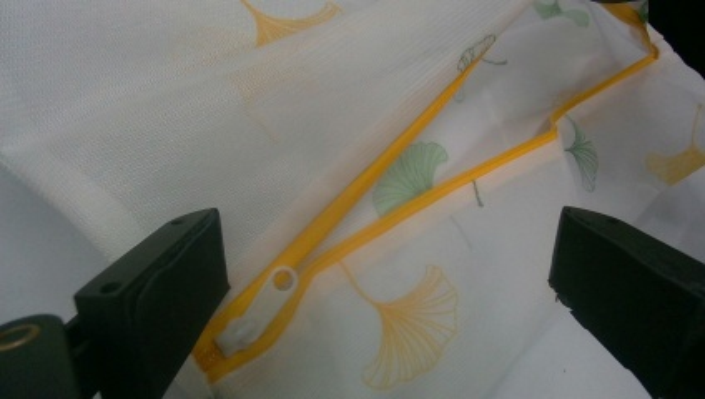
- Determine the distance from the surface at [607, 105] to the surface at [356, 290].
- It's about 25.0 cm.
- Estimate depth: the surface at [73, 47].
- The depth is 12.7 cm.
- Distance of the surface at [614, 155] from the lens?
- It's roughly 25.6 cm from the lens.
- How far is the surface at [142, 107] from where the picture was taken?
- 13.0 cm.
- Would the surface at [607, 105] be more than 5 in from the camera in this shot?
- Yes
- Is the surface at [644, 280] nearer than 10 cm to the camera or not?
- Yes
